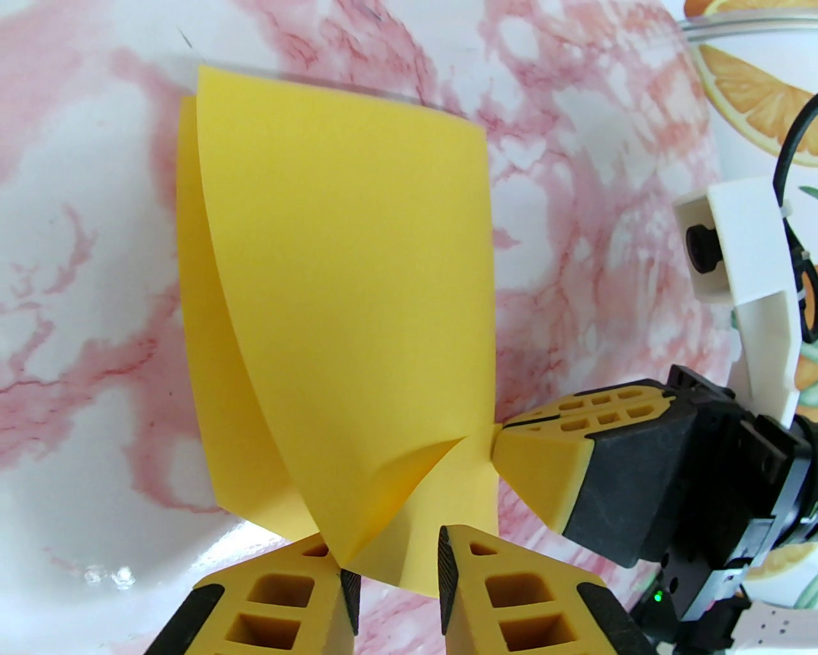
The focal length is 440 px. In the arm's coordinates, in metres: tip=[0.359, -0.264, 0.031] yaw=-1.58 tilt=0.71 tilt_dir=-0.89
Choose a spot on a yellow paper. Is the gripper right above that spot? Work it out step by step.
Yellow paper: pixel (254, 485)
Where the gripper would land: (365, 524)
Gap right in the image ≈ -0.020 m
Gap up in the image ≈ 0.006 m
Image right, in the arm's axes = (cos(yaw), sin(yaw)) = (cos(-1.58), sin(-1.58)) = (-0.009, -1.000)
Image up, in the arm's axes = (-sin(yaw), cos(yaw)) = (1.000, -0.009)
Move = gap right × image right + gap up × image up = -0.020 × (-0.009, -1.000) + 0.006 × (1.000, -0.009) = (0.006, 0.020) m
Goal = tip + move = (0.359, -0.264) + (0.006, 0.020) = (0.365, -0.244) m
Distance to move = √(0.006² + 0.020²) = 0.021 m
Lined up (within 0.02 m)? 0.021 ≥ 0.02, so no
